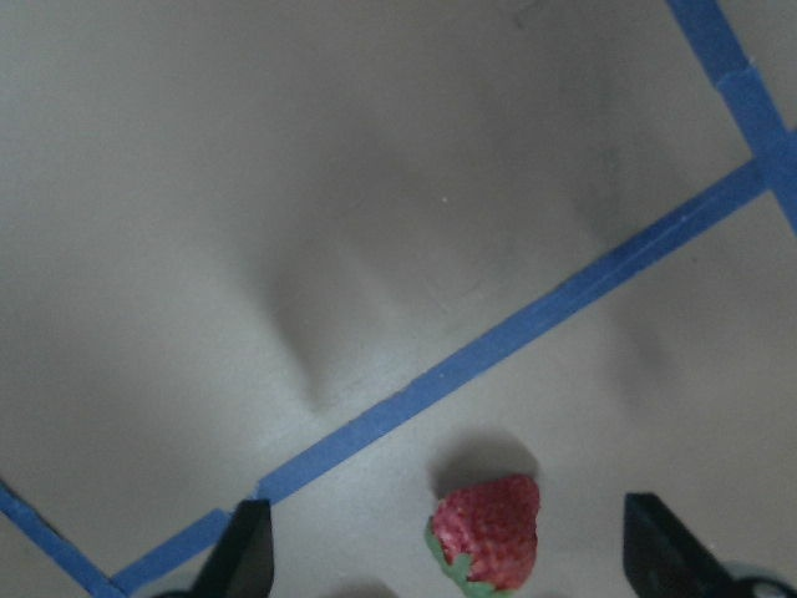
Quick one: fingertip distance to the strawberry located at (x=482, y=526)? About 1.1 cm
